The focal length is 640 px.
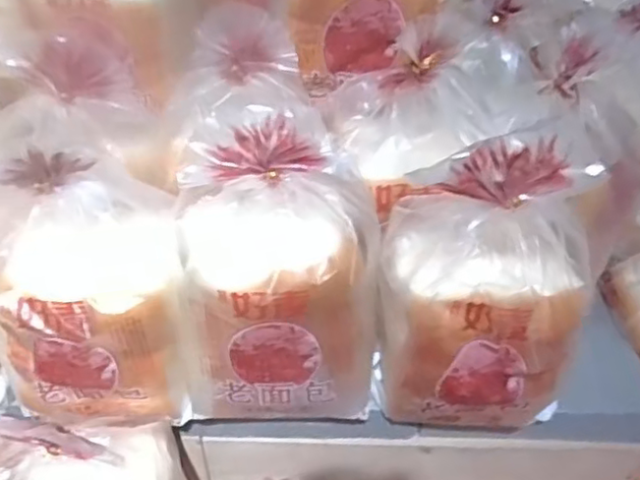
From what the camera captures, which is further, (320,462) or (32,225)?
(320,462)

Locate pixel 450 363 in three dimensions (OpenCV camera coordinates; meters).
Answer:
(0.089, 0.085, 0.445)

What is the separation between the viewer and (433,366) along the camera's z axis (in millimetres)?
451

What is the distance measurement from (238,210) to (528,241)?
0.195m

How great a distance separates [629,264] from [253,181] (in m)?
0.391

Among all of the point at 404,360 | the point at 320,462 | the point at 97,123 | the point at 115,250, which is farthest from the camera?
the point at 320,462

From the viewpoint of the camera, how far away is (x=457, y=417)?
507 mm

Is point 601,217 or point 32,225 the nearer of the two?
point 32,225

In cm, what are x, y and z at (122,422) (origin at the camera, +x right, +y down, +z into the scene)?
(-15.1, 13.9, 47.7)

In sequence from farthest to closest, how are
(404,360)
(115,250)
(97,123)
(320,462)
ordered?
(320,462) → (97,123) → (404,360) → (115,250)

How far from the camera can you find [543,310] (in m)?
0.439

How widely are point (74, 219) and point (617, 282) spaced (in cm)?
49.2

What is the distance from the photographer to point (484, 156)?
1.284 ft

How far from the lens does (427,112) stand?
0.522m

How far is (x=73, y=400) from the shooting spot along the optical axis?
0.490 meters

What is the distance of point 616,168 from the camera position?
51.9 centimetres

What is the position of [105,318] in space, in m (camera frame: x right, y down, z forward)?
(-0.143, 0.052, 0.418)

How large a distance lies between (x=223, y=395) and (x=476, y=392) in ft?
0.614

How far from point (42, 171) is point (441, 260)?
263mm

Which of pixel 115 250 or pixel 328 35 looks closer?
pixel 115 250

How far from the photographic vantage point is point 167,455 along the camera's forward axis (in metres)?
0.481

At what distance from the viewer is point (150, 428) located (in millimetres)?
471

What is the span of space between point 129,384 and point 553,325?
30.5 centimetres
